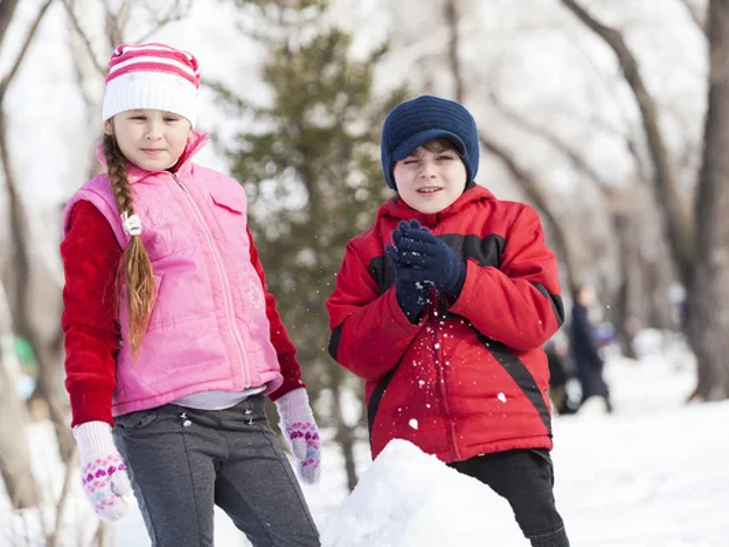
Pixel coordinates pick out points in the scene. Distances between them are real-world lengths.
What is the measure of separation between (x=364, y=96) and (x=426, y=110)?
318 inches

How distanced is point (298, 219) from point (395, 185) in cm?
753

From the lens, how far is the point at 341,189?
1241cm

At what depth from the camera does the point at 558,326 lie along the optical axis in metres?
4.41

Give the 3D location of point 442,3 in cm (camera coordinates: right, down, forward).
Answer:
(117, -406, 2651)

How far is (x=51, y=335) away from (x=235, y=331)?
17599 millimetres

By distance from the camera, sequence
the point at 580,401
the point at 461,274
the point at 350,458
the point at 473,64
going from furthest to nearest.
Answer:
1. the point at 473,64
2. the point at 580,401
3. the point at 350,458
4. the point at 461,274

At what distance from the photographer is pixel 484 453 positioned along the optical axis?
14.1ft

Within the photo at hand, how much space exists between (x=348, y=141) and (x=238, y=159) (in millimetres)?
789

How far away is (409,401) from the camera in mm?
4395

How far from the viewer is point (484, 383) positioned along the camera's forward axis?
432 centimetres

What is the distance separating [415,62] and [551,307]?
881 inches

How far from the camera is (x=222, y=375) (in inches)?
169

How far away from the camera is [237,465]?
4459mm

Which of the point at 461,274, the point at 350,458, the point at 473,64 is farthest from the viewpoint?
the point at 473,64

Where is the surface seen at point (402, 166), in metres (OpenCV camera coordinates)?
(0.10, -0.28, 4.66)

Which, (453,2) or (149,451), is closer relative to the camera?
(149,451)

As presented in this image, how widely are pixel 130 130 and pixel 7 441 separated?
9784 millimetres

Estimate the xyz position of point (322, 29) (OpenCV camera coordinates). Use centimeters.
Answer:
(-32, -187, 1350)

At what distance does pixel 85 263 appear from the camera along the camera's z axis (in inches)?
169

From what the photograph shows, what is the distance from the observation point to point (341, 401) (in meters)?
12.3

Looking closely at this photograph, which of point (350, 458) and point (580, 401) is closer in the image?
point (350, 458)
